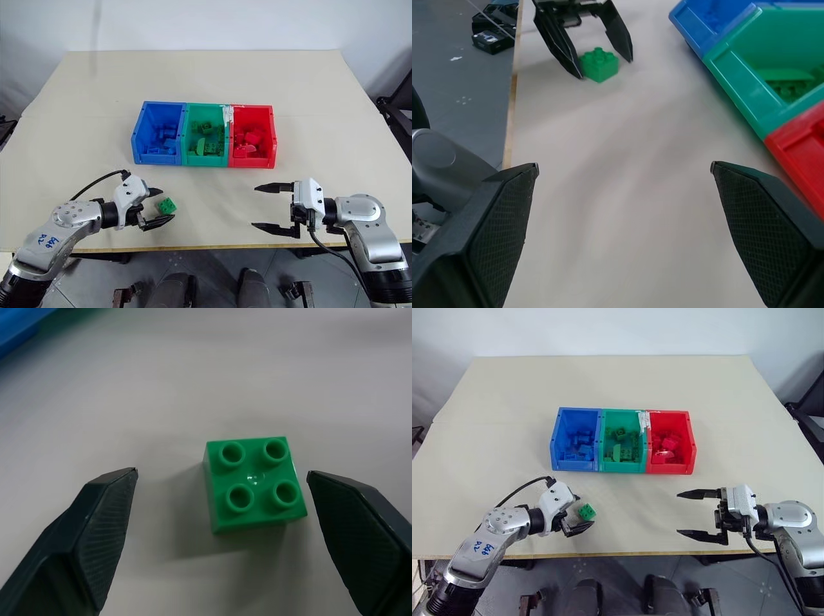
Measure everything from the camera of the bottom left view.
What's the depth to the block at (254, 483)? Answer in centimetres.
9.2cm
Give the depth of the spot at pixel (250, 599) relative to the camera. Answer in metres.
0.091m
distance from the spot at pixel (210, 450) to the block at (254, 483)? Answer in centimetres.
2.0cm
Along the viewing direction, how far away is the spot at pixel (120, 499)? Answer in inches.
3.2in
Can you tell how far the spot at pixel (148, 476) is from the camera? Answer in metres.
0.110m
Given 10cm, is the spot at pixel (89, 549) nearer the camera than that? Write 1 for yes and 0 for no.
1
